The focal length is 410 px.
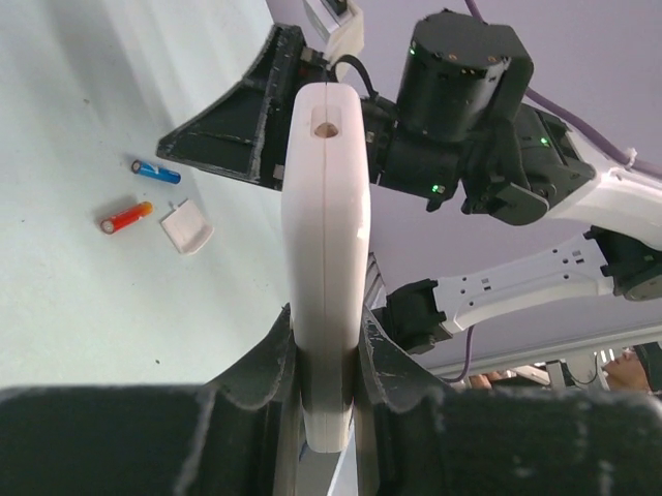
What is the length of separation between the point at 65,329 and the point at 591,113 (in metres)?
0.813

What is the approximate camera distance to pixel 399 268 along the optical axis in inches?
34.71

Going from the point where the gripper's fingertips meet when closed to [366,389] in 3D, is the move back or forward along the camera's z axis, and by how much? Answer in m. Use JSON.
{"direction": "back", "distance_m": 0.072}

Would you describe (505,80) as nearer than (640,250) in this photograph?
Yes

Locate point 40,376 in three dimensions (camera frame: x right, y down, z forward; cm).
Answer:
(-15.0, 6.4, 20.5)

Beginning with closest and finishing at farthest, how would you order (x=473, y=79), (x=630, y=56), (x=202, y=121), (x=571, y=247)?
(x=473, y=79) < (x=202, y=121) < (x=571, y=247) < (x=630, y=56)

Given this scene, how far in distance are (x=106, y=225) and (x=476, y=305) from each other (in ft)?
1.324

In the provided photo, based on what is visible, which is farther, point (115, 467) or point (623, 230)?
point (623, 230)

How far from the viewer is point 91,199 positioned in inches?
10.39

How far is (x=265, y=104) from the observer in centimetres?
25.9

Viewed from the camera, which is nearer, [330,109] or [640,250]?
[330,109]

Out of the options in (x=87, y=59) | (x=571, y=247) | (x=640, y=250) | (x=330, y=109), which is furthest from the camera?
(x=571, y=247)

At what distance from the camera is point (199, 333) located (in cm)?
32.1

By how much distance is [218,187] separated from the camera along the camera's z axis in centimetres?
40.8

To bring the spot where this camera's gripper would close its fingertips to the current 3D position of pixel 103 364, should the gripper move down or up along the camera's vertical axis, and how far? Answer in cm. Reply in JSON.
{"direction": "down", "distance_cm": 5.0}

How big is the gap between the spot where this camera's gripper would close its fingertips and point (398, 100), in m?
0.160

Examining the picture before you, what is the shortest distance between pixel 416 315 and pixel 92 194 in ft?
1.279

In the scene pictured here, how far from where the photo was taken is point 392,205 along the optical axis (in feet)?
2.765

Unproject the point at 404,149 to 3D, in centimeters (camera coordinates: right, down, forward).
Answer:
(4.8, -6.9, 27.4)

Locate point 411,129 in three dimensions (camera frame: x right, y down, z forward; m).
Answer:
(0.049, -0.077, 0.256)

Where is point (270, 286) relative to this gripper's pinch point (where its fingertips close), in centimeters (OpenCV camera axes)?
(-6.9, 2.2, 29.7)

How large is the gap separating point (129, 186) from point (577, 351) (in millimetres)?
826

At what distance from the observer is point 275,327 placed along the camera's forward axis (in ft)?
0.390

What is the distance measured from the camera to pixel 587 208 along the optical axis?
1.084ft

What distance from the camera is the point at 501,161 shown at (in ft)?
0.879

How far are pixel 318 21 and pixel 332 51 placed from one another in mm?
26

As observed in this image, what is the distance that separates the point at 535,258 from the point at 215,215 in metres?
0.365
